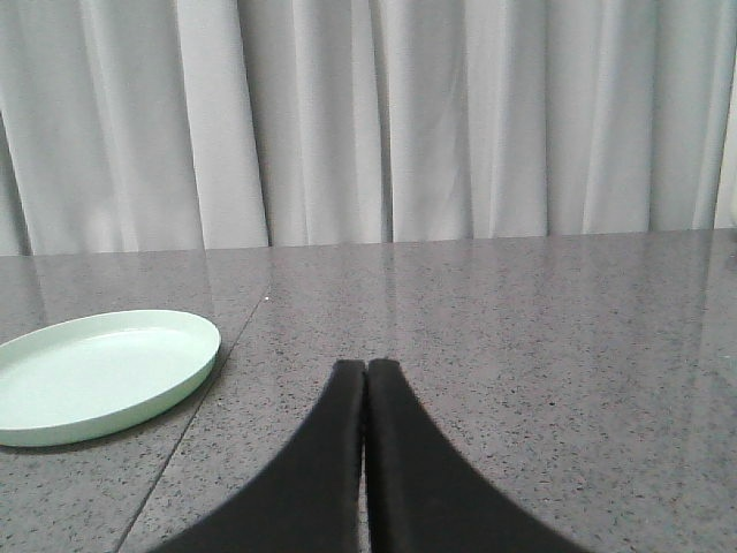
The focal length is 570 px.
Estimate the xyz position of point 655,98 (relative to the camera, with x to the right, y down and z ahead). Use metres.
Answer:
(0.399, -0.217, 0.786)

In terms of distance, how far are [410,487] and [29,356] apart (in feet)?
1.641

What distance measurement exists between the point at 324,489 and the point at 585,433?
0.316 m

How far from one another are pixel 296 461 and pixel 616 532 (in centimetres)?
25.2

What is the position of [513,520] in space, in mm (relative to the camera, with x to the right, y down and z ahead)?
(17, 30, 65)

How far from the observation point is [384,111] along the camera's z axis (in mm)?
794

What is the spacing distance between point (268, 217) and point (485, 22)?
0.390 meters

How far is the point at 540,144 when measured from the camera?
79.9cm

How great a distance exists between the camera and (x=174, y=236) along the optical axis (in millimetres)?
810

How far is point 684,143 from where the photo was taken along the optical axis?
798mm

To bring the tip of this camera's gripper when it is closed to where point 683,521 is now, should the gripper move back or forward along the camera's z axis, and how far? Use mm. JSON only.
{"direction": "forward", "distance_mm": 153}

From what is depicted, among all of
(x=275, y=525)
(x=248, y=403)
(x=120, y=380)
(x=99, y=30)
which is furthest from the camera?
(x=99, y=30)

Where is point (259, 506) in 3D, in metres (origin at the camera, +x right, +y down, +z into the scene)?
(-0.012, 0.029, 0.067)

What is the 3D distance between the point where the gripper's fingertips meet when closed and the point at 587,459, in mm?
251

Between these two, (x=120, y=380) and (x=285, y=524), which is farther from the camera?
(x=120, y=380)

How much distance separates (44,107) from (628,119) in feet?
2.559

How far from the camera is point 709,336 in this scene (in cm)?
46.3

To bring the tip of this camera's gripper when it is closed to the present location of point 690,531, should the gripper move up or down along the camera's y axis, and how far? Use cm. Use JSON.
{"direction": "down", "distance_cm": 9.8}

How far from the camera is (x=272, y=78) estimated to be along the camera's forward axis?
0.753m

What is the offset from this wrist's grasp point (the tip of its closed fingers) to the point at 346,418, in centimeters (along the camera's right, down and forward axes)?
(-0.3, -0.4, -3.0)

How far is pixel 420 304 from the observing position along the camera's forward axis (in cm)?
56.1

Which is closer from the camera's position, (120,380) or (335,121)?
(120,380)

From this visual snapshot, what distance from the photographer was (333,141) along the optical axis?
78.4 cm

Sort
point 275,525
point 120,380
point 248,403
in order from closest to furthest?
point 275,525
point 248,403
point 120,380

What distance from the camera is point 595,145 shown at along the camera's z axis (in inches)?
31.46

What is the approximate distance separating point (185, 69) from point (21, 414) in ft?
1.611

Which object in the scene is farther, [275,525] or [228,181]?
[228,181]
